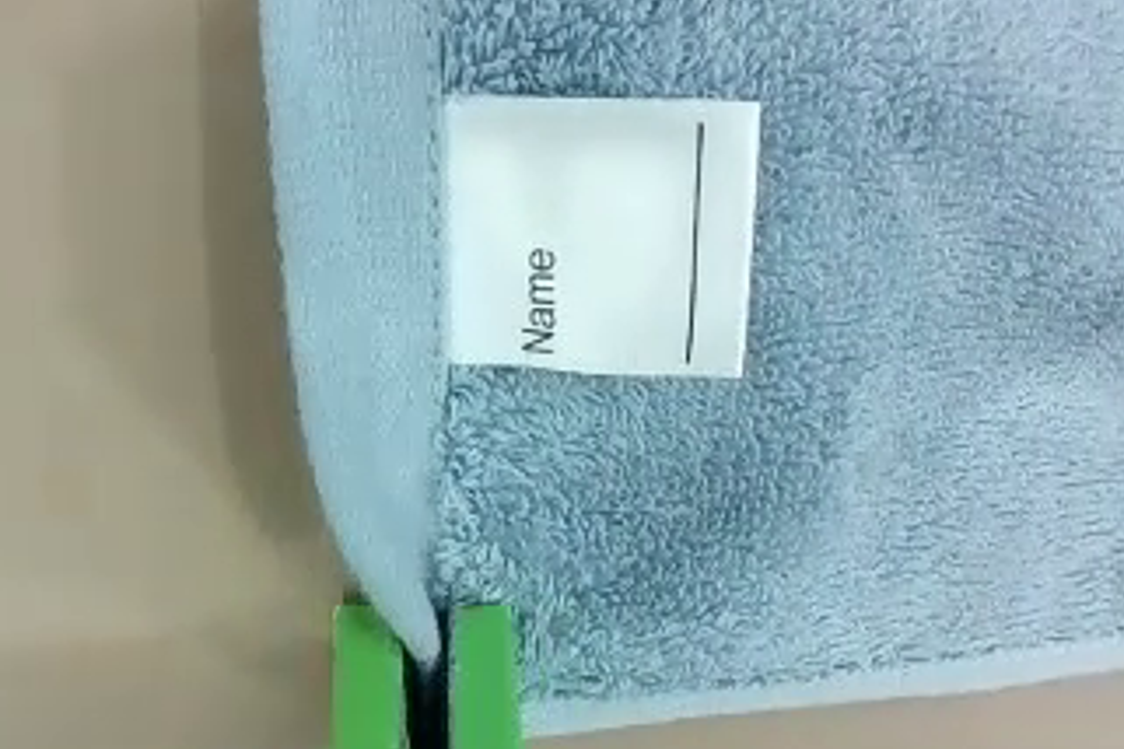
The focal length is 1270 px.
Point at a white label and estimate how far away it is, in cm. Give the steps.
Pixel: (600, 211)
Edges: (449, 238), (751, 238)
Apparent span = 751 - 449 = 302 px
True span ≈ 3.5 cm
Distance = focal length · true span / apparent span = 1270 · 3.5 / 302 = 14.7 cm
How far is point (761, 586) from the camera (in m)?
0.16
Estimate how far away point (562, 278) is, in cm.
13.9
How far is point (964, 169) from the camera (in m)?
0.14
